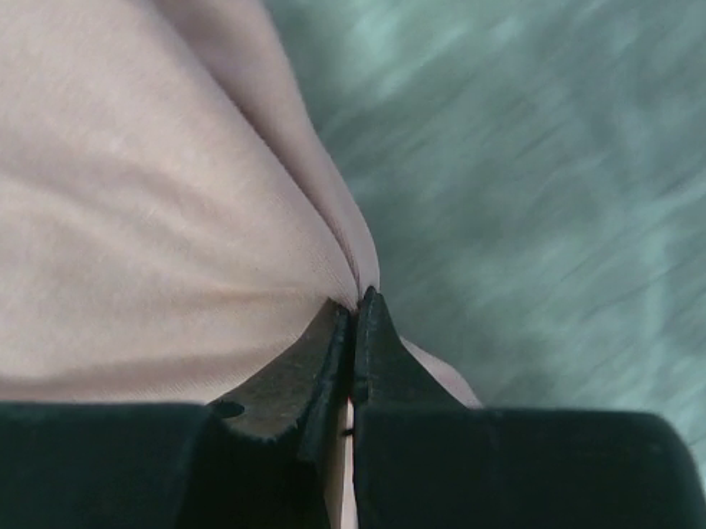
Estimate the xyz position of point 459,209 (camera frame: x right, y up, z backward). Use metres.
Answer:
(0.031, 0.016, -0.163)

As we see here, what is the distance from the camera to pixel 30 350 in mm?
171

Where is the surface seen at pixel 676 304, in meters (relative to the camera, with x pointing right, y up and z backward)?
(0.103, -0.013, -0.176)

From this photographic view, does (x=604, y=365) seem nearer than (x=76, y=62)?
No

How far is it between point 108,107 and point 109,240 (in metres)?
0.037

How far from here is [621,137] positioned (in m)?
0.156

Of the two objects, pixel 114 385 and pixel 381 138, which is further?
pixel 114 385

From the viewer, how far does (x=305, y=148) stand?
0.458 feet

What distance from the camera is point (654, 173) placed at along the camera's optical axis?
0.160 metres

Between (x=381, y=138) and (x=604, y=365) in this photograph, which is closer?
(x=381, y=138)

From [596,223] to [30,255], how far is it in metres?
0.163

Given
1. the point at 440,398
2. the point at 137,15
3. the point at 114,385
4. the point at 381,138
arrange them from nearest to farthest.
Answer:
the point at 440,398, the point at 137,15, the point at 381,138, the point at 114,385

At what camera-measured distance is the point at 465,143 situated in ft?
0.510

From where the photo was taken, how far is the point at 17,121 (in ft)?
0.482

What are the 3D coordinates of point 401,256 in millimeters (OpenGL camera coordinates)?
(15, 2, -168)

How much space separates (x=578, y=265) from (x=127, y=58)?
0.453 feet

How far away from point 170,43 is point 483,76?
0.263 ft

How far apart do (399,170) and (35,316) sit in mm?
113

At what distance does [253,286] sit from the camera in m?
0.156

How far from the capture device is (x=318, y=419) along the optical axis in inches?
2.82

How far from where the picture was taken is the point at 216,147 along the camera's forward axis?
0.139 metres

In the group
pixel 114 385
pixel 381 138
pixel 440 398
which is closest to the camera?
pixel 440 398

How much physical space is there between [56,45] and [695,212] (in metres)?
0.182
